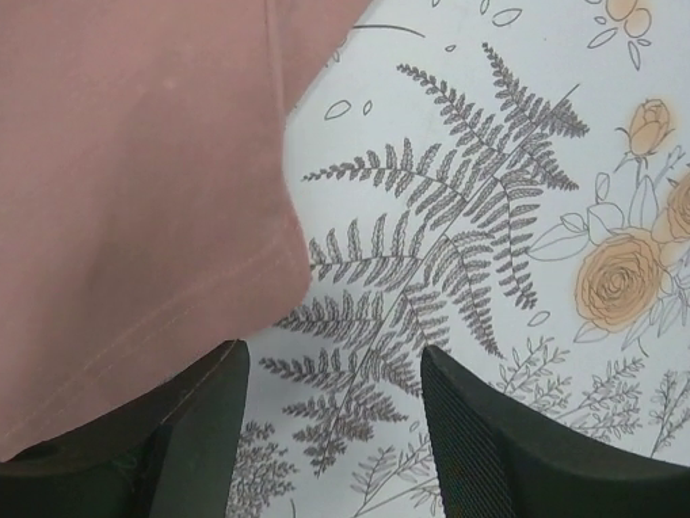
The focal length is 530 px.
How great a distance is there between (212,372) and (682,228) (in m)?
0.188

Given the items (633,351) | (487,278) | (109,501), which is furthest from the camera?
(633,351)

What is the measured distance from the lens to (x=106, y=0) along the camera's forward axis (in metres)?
0.127

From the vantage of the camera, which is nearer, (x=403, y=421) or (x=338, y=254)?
(x=338, y=254)

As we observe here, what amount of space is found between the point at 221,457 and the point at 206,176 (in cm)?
7.5

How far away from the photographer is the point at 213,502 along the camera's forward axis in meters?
0.109

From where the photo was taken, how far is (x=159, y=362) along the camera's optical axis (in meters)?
0.162

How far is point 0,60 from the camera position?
124 millimetres

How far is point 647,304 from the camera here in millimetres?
214

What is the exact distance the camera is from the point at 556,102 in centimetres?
17.9

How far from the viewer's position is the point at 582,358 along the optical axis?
21.3 cm

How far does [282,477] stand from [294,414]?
0.090 feet

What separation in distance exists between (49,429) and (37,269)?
0.169 feet

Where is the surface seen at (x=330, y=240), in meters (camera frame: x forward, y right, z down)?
(0.172, -0.005, -0.006)

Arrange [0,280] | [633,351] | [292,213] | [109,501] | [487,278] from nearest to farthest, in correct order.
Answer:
[109,501], [0,280], [292,213], [487,278], [633,351]

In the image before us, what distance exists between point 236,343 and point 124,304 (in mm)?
36

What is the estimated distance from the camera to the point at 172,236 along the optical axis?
0.150 metres

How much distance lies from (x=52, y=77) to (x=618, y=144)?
17.7 centimetres

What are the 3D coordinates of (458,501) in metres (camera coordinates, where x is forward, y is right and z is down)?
(0.098, 0.022, 0.046)

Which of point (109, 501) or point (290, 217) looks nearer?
point (109, 501)

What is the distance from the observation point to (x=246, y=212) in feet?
0.520

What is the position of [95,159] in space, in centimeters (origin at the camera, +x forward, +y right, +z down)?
(13.4, -6.3, -2.5)

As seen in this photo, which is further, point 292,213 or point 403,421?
point 403,421
